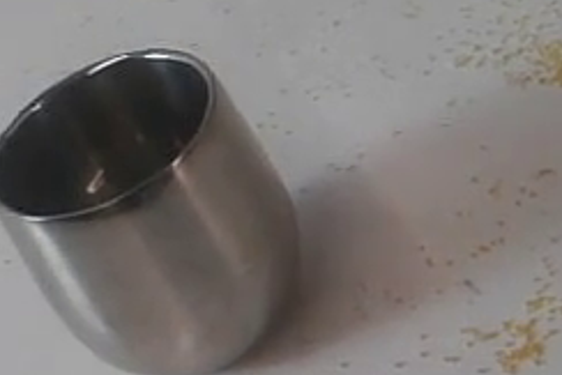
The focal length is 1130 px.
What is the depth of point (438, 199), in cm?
34.9
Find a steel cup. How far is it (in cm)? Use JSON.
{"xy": [143, 215], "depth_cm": 27.9}
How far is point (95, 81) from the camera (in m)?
0.32
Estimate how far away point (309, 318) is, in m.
0.33
